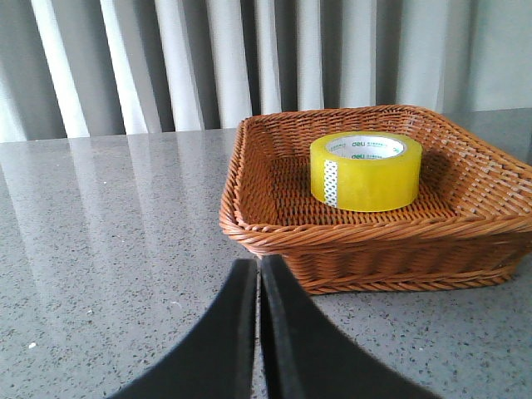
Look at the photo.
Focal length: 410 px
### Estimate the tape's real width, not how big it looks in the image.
108mm

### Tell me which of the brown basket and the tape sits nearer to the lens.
the brown basket

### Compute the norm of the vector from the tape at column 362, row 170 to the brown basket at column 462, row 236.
132mm

